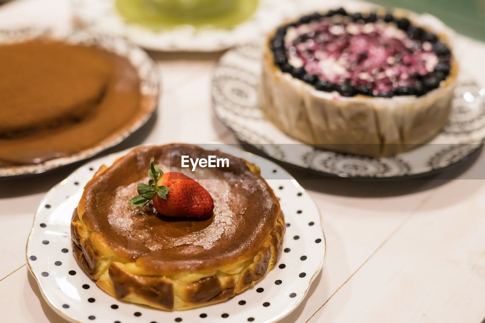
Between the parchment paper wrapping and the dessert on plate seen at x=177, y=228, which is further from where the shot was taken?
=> the parchment paper wrapping
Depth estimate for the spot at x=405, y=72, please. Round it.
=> 0.67 m
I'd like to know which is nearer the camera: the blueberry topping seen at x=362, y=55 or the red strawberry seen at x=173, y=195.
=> the red strawberry
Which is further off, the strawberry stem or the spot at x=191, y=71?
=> the spot at x=191, y=71
